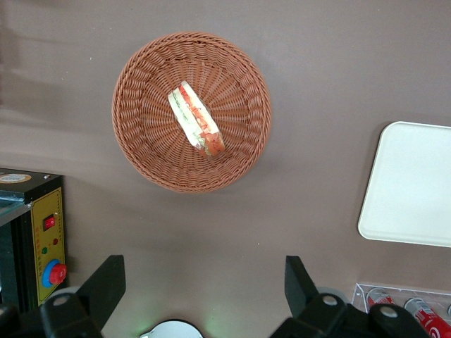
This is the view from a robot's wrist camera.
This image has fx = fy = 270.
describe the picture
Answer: A gripper camera looks down at a grey surface with a wrapped sandwich in a wicker basket, a white tray to the right and a machine with a yellow panel to the left.
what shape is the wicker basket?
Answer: round
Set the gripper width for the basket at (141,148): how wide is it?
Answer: 29.1 centimetres
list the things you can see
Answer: A wicker basket, a wrapped sandwich, a white tray, red cans, a black and yellow box with a red button, a white rounded object and black gripper fingers.
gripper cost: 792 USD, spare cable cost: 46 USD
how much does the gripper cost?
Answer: 792 USD
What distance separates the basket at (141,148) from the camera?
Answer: 54.6 centimetres
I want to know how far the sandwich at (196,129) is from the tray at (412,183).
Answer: 47.9 centimetres
